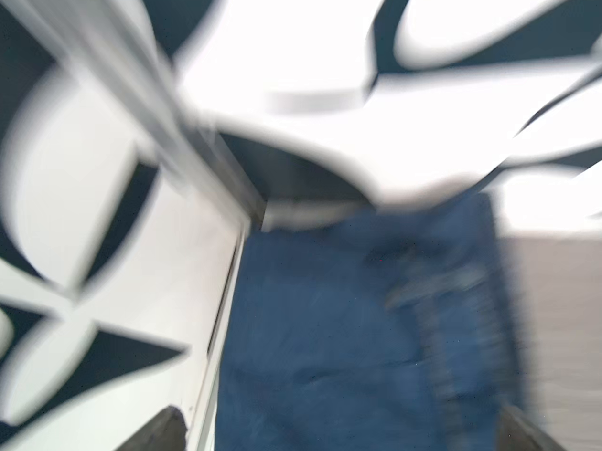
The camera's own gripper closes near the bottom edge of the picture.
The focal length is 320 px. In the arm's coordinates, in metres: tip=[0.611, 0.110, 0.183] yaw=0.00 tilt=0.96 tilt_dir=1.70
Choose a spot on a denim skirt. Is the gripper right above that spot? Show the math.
Denim skirt: at (337, 342)
Spot straight below the gripper: (366, 427)
Offset right in the picture ~ -0.018 m
Offset up in the picture ~ 0.050 m
Picture right, in the arm's axes = (cos(yaw), sin(yaw)) = (cos(0.00), sin(0.00)) = (1.000, 0.000)
Picture up, in the arm's axes = (-sin(yaw), cos(yaw)) = (0.000, 1.000)
Move = offset right * picture right + offset up * picture up = -0.018 * (1.000, 0.000) + 0.050 * (0.000, 1.000) = (-0.018, 0.050) m
Target = tip + move = (0.611, 0.110) + (-0.018, 0.050) = (0.593, 0.160) m
Distance to move = sqrt((-0.018)**2 + 0.050**2) = 0.053 m
Lined up (within 0.02 m)? 0.053 >= 0.02, so no
